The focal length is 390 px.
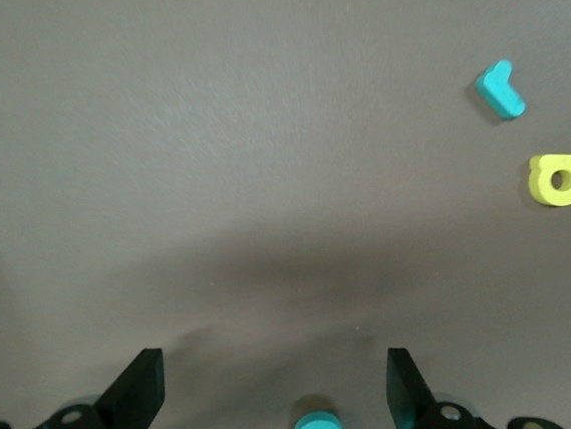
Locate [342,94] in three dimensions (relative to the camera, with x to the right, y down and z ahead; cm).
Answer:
(2.7, -5.6, 18.2)

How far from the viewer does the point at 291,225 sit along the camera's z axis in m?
0.184

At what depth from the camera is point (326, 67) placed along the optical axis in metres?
0.181

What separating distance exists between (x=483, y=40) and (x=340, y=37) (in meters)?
0.070

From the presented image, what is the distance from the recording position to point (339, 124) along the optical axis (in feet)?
0.598

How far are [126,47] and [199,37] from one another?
33mm

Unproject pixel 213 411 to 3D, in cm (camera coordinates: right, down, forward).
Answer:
(-3.4, 9.4, 18.7)

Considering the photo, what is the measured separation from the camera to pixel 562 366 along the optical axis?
0.194 meters

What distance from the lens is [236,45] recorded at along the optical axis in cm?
17.9

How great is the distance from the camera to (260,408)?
0.188 meters

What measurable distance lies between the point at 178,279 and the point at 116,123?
0.252 feet

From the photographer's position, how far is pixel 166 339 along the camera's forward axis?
0.604ft

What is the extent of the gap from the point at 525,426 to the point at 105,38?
0.210m

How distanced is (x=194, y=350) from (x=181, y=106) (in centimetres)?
11.3

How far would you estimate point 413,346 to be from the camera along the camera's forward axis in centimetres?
19.0

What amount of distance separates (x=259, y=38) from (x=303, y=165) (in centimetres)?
6.2

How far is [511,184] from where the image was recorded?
7.39 inches

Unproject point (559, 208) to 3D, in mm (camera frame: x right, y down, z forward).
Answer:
(138, -3, 190)
